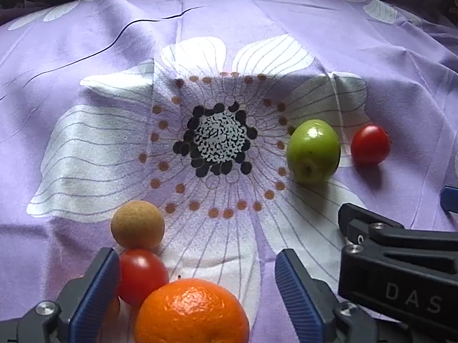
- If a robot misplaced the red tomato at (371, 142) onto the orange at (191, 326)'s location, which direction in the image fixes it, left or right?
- right
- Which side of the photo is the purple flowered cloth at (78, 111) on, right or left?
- left
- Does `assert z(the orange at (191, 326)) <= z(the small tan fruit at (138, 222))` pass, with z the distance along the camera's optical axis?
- yes
